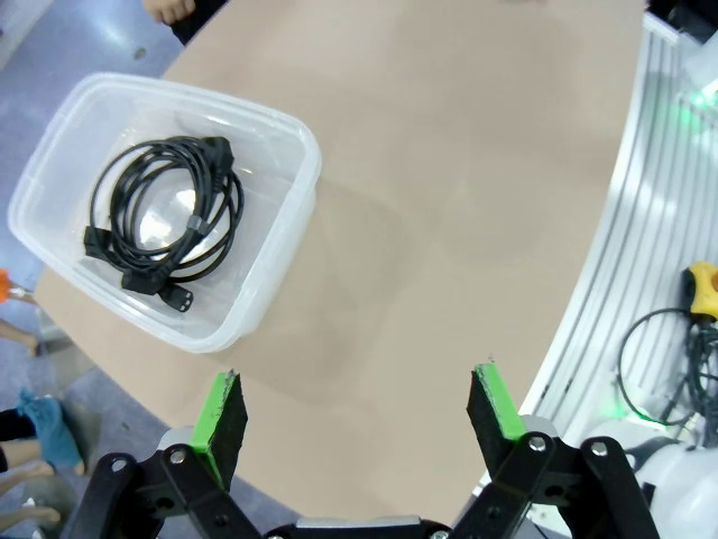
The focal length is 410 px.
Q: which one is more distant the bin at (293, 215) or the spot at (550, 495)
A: The bin at (293, 215)
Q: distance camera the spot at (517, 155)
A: About 425mm
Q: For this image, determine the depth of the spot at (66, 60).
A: About 1718mm
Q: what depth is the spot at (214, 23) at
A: About 501mm
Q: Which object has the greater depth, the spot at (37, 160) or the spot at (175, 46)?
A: The spot at (175, 46)
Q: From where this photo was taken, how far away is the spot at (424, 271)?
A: About 406mm
